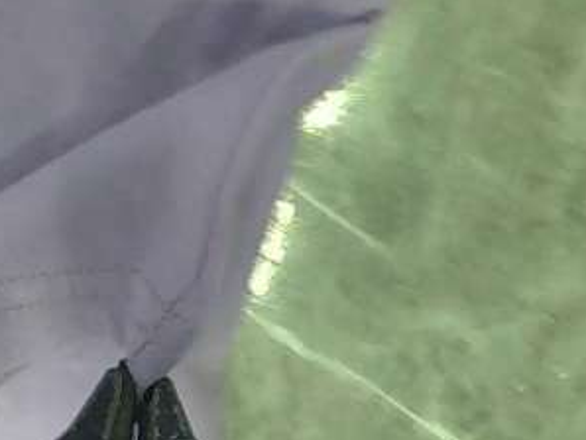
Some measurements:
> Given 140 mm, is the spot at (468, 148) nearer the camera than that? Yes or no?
No.
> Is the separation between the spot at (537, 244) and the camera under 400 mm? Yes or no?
Yes.
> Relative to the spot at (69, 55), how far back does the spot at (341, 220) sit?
About 25 mm.
